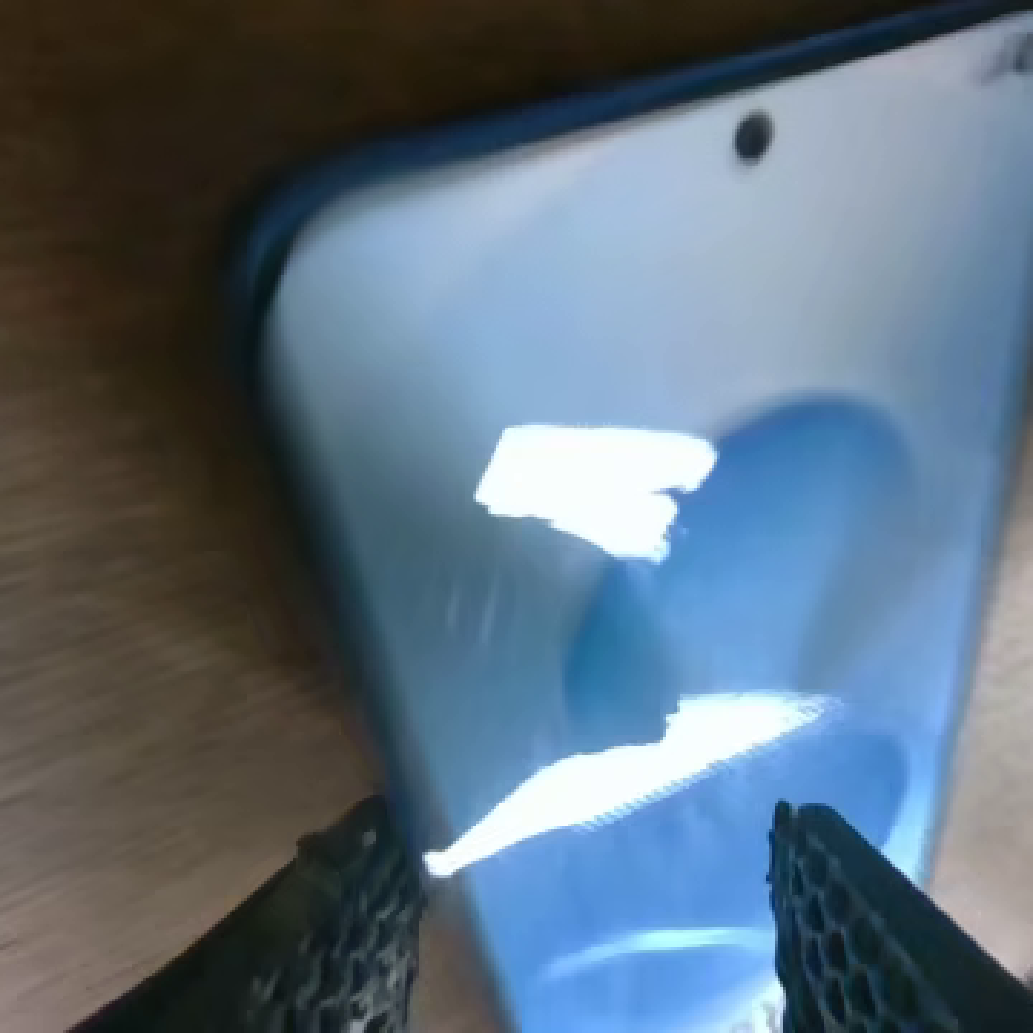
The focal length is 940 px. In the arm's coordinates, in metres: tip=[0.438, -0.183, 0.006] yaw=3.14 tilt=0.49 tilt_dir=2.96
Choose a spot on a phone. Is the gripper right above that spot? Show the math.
Phone: at (644, 311)
Spot straight below the gripper: (576, 802)
Gap right in the image ~ 0.006 m
Gap up in the image ~ 0.054 m
Image right, in the arm's axes = (cos(yaw), sin(yaw)) = (cos(3.14), sin(3.14)) = (-1.000, 0.002)
Image up, in the arm's axes = (-sin(yaw), cos(yaw)) = (-0.002, -1.000)
Move = gap right * image right + gap up * image up = 0.006 * (-1.000, 0.002) + 0.054 * (-0.002, -1.000) = (-0.006, -0.054) m
New position = tip + move = (0.438, -0.183) + (-0.006, -0.054) = (0.432, -0.237) m
Distance to move = sqrt((-0.006)**2 + (-0.054)**2) = 0.054 m
Lined up (within 0.02 m)? 0.054 >= 0.02, so no
